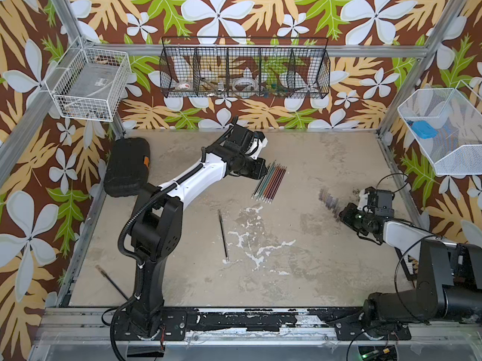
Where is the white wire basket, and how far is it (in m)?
(83, 93), 0.830 m
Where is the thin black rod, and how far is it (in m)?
(104, 274), 0.841 m
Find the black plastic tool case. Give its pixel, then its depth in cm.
(127, 169), 101.9 cm
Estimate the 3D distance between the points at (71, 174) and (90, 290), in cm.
36.8
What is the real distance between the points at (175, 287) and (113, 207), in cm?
37.3
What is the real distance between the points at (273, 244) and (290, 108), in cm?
58.1
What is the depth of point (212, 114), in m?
1.20
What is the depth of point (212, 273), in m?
0.84
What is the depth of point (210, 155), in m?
0.67
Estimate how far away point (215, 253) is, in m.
0.89
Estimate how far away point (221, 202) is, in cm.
100.5
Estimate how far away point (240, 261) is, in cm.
87.0
